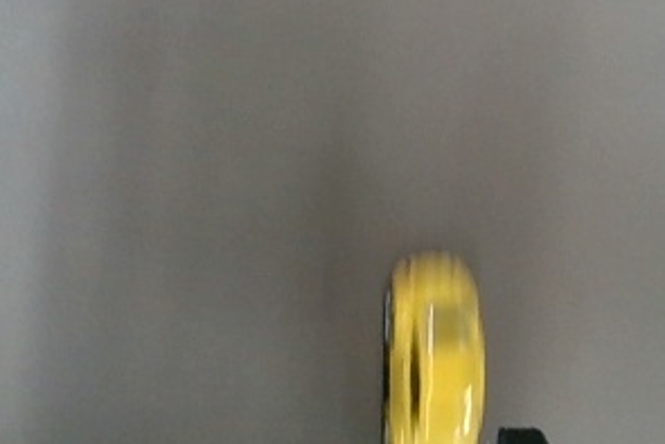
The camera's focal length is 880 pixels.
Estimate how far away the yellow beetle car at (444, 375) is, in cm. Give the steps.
Physical size ≈ 5.0 cm
Edge pixels: (384, 375), (483, 375)
Apparent size = 483 - 384 = 99 px
Distance = focal length * physical size / apparent size = 880 * 5.0 / 99 = 44.4 cm
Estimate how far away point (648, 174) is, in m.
0.486
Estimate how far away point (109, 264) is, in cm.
40.1
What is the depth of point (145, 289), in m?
0.407
